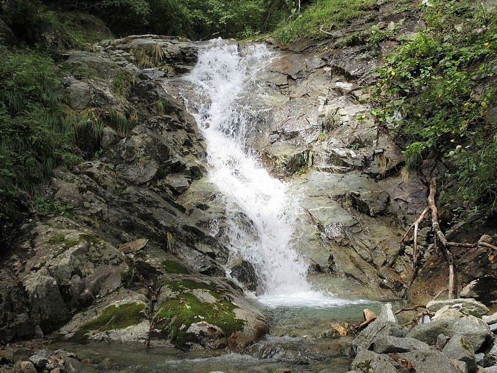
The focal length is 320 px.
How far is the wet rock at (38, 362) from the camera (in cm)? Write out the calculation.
Opposite edges: (29, 360), (47, 360)
Actual size ≈ 16.2 cm
Size in the image = 47 - 29 = 18 px
Depth = focal length × actual size / size in the image = 320 × 16.2 / 18 = 288.0 cm
